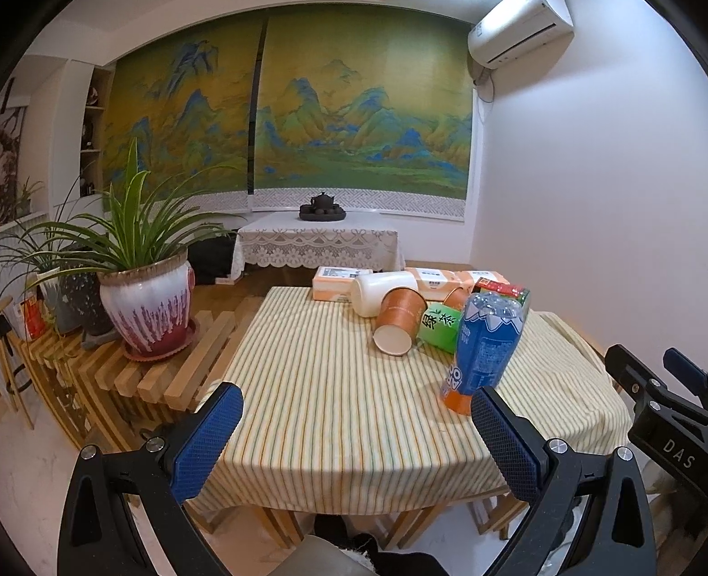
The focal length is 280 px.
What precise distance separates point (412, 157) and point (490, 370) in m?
1.755

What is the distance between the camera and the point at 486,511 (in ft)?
2.189

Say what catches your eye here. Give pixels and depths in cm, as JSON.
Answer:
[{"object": "inverted blue bottle", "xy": [484, 352], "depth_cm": 23.7}, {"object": "orange cup", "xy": [398, 323], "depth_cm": 35.1}, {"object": "counter", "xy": [311, 402], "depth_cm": 28.2}, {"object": "green bottle", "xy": [439, 327], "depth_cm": 36.0}]

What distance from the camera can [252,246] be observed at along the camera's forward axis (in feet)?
3.868

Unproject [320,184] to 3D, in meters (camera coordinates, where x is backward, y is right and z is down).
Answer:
(-1.747, -0.221, -0.684)

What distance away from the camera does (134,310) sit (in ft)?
0.933

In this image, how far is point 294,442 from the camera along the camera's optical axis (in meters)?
0.227

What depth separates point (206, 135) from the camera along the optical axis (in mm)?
1532

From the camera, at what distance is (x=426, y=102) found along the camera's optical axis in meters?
1.539

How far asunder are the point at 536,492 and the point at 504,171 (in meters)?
1.804

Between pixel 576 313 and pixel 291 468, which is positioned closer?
pixel 291 468

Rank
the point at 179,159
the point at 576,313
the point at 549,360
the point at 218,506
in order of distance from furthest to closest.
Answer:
the point at 179,159
the point at 576,313
the point at 549,360
the point at 218,506

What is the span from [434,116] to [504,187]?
2.228 ft

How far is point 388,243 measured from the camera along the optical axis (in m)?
1.179

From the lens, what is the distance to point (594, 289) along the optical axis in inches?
30.86

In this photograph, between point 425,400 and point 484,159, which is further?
point 484,159

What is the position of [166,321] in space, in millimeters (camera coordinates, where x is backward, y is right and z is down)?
(-328, -265, 44)

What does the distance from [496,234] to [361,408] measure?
1.635m
